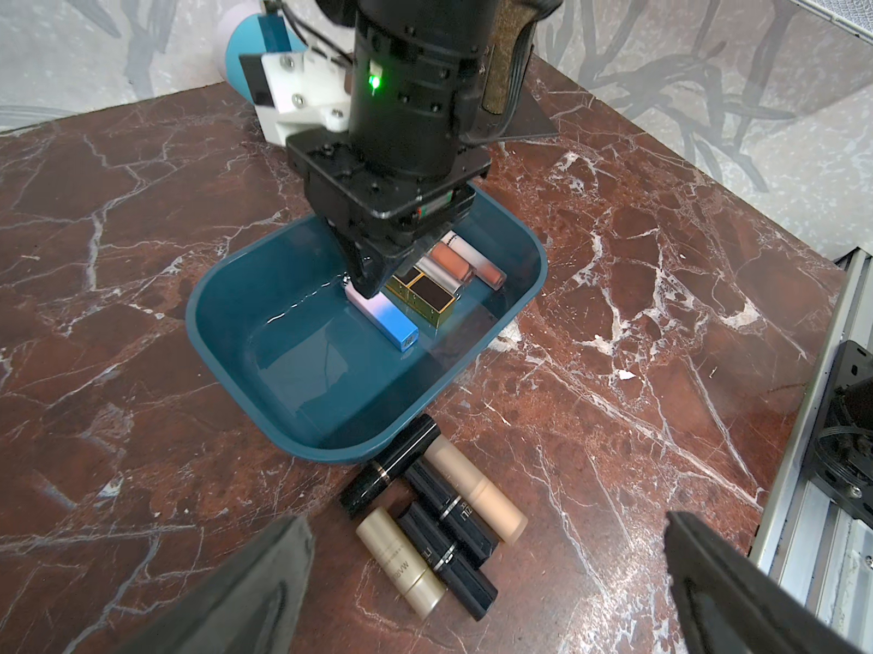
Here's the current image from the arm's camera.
Is the pale tube @ (470, 482) positioned less than 35cm from the arm's fingertips? (Y/N) Y.
